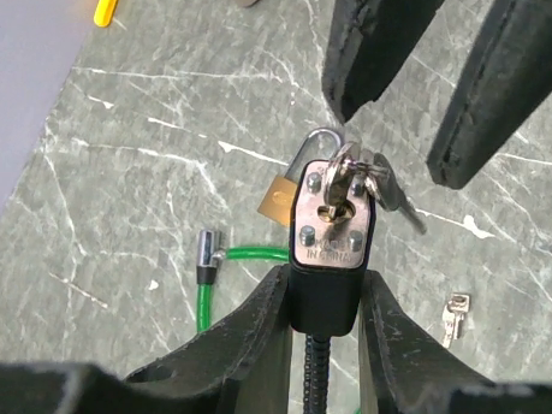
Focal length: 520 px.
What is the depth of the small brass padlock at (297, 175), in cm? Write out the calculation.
True span ≈ 11.6 cm
Edge pixels: (270, 218), (329, 129)
Span in the image = sqrt((329 - 270)^2 + (218 - 129)^2) = 107 px
Distance = focal length * true span / span in the image = 520 * 11.6 / 107 = 56.4 cm
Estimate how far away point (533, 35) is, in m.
0.065
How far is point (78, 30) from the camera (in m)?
0.702
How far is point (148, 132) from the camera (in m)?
0.639
